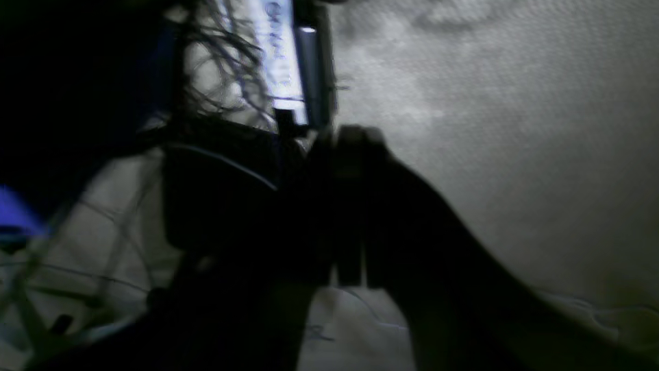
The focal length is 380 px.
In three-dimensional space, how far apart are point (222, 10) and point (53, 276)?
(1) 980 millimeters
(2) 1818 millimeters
1
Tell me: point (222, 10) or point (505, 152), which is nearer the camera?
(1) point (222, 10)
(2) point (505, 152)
1
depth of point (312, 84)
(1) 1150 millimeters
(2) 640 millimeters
2
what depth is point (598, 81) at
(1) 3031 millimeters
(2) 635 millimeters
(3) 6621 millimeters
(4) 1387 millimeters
2
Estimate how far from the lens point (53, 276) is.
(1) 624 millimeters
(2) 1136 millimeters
2
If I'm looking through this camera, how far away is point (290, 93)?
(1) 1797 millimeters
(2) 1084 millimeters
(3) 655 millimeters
3
